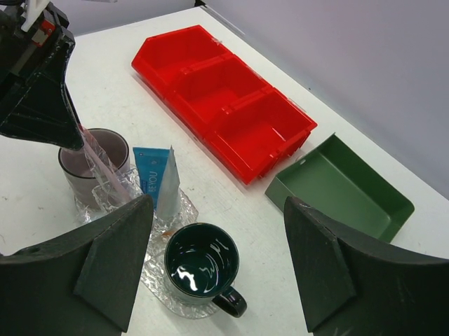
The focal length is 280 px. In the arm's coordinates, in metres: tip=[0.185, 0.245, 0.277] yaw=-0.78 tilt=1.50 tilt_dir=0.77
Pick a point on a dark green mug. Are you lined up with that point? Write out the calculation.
Dark green mug: pixel (201, 253)
Going straight down, the gripper lands at: (180, 299)
Error right in the image ≈ 0.024 m
Error up in the image ≈ 0.061 m
Image right, in the arm's axes = (cos(yaw), sin(yaw)) = (cos(-0.78), sin(-0.78)) = (0.711, -0.703)
Image up, in the arm's axes = (-sin(yaw), cos(yaw)) = (0.703, 0.711)
Move = error right × image right + error up × image up = 0.024 × (0.711, -0.703) + 0.061 × (0.703, 0.711) = (0.060, 0.026) m
Goal = tip + move = (0.185, 0.245) + (0.060, 0.026) = (0.245, 0.271) m
Length of the move = √(0.060² + 0.026²) = 0.065 m
Lined up (within 0.02 m)? 0.065 ≥ 0.02, so no
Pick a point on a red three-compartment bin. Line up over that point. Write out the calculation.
Red three-compartment bin: pixel (247, 122)
Going straight down, the gripper lands at: (180, 299)
Error right in the image ≈ 0.104 m
Error up in the image ≈ 0.332 m
Image right, in the arm's axes = (cos(yaw), sin(yaw)) = (cos(-0.78), sin(-0.78)) = (0.711, -0.703)
Image up, in the arm's axes = (-sin(yaw), cos(yaw)) = (0.703, 0.711)
Move = error right × image right + error up × image up = 0.104 × (0.711, -0.703) + 0.332 × (0.703, 0.711) = (0.307, 0.163) m
Goal = tip + move = (0.185, 0.245) + (0.307, 0.163) = (0.492, 0.408) m
Length of the move = √(0.307² + 0.163²) = 0.348 m
Lined up before the move (within 0.02 m)? 0.348 ≥ 0.02, so no
